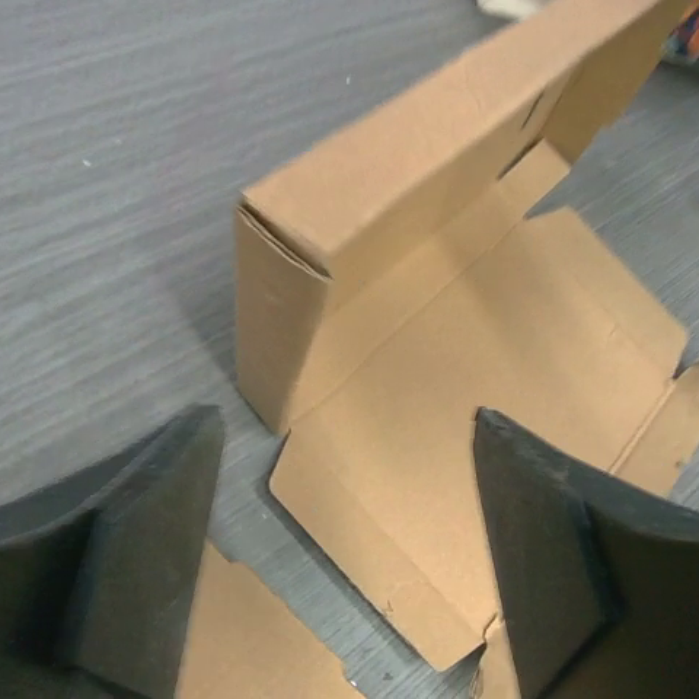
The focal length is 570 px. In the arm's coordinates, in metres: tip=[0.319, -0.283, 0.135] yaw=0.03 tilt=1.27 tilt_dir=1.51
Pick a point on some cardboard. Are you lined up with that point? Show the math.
Cardboard: pixel (249, 648)
Going straight down, the gripper lands at: (272, 485)
Offset right in the image ~ -0.007 m
Offset up in the image ~ -0.063 m
Image right, in the arm's axes = (cos(yaw), sin(yaw)) = (cos(0.03), sin(0.03)) = (1.000, 0.030)
Image up, in the arm's axes = (-sin(yaw), cos(yaw)) = (-0.030, 1.000)
Move = offset right * image right + offset up * image up = -0.007 * (1.000, 0.030) + (-0.063) * (-0.030, 1.000) = (-0.005, -0.063) m
New position = tip + move = (0.319, -0.283) + (-0.005, -0.063) = (0.314, -0.346) m
Length of the move = sqrt((-0.005)**2 + (-0.063)**2) = 0.063 m
Lined up (within 0.02 m)? 0.063 >= 0.02, so no
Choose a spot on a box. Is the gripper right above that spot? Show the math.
Box: pixel (405, 299)
Going straight down, the gripper lands at: (272, 485)
Offset right in the image ~ 0.064 m
Offset up in the image ~ 0.098 m
Image right, in the arm's axes = (cos(yaw), sin(yaw)) = (cos(0.03), sin(0.03)) = (1.000, 0.030)
Image up, in the arm's axes = (-sin(yaw), cos(yaw)) = (-0.030, 1.000)
Move = offset right * image right + offset up * image up = 0.064 * (1.000, 0.030) + 0.098 * (-0.030, 1.000) = (0.061, 0.100) m
New position = tip + move = (0.319, -0.283) + (0.061, 0.100) = (0.380, -0.183) m
Length of the move = sqrt(0.061**2 + 0.100**2) = 0.117 m
Lined up (within 0.02 m)? 0.117 >= 0.02, so no
